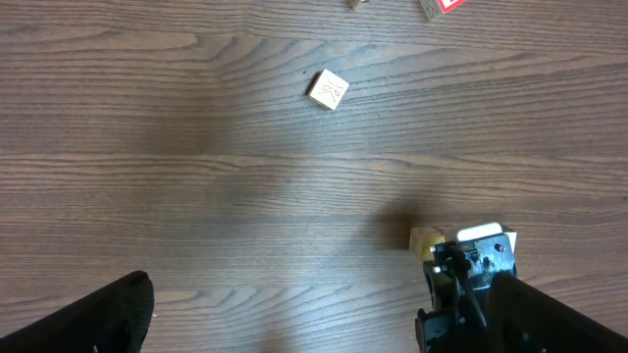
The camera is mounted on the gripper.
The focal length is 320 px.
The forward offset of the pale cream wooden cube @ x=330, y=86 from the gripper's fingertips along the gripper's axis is 251 mm.
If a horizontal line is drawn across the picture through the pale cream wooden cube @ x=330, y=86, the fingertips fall below it.
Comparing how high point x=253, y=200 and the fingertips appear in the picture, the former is higher.
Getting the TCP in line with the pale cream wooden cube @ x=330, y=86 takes 15 mm right and 14 mm up.
